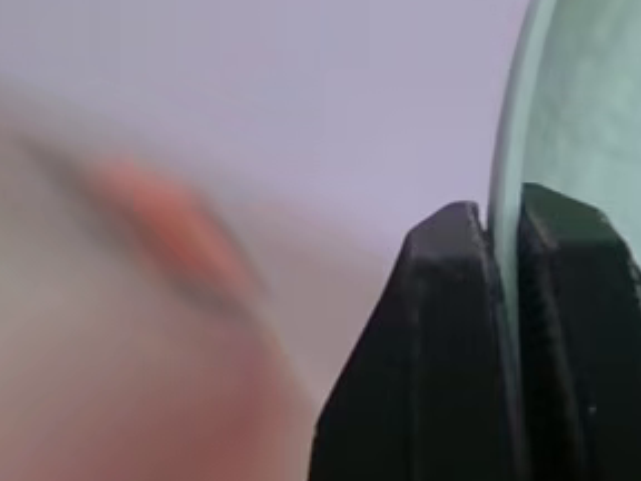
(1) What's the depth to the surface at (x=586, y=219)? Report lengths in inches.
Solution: 3.2in
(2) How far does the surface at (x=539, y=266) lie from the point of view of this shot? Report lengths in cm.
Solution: 7.7cm
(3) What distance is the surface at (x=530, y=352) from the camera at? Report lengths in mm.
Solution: 78mm
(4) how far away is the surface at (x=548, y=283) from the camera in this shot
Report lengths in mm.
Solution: 75mm
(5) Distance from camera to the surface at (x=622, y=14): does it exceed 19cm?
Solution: no
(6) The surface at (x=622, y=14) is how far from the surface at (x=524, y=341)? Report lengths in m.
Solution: 0.058m
